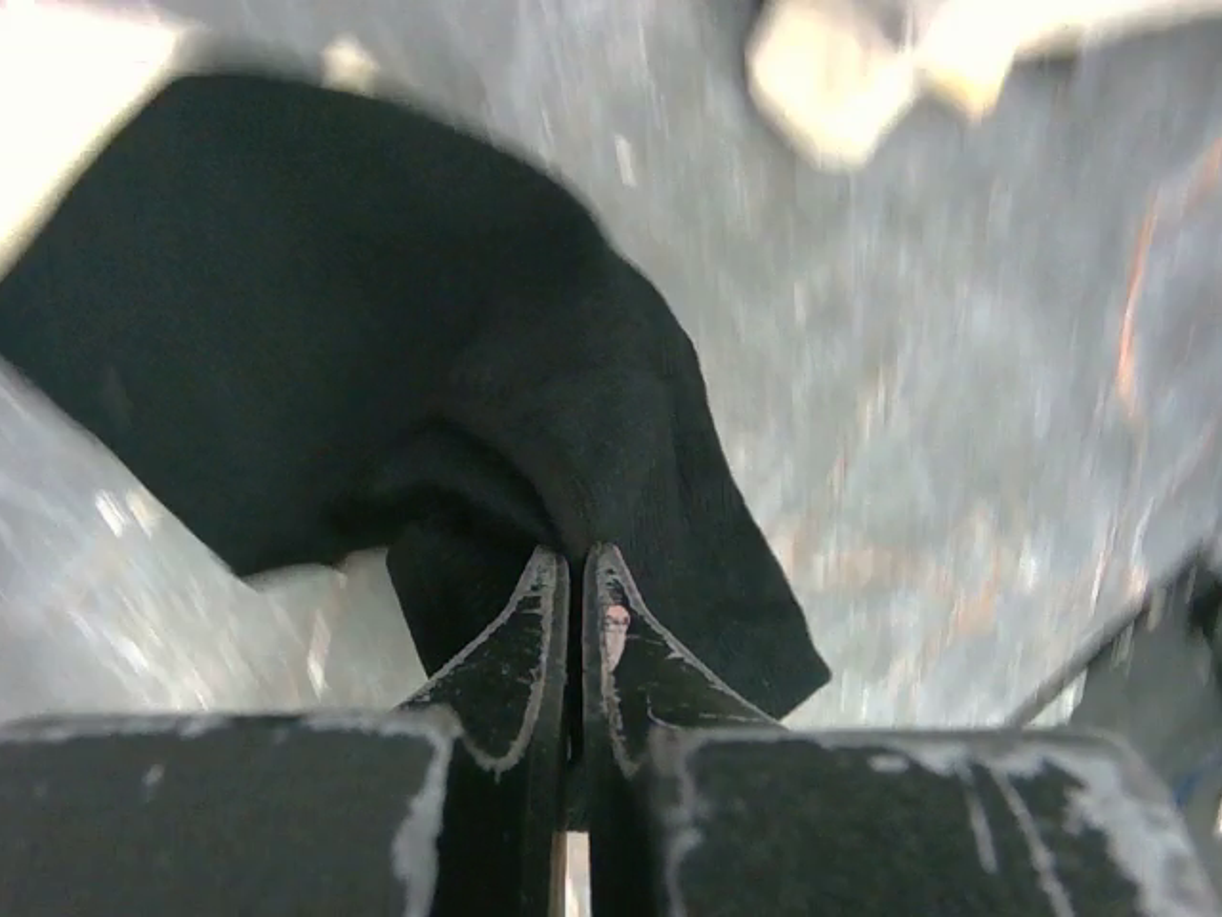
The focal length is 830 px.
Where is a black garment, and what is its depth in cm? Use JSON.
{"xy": [321, 306], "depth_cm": 21.4}
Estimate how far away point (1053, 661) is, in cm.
28.7
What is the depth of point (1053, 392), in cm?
29.0
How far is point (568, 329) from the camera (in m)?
0.205
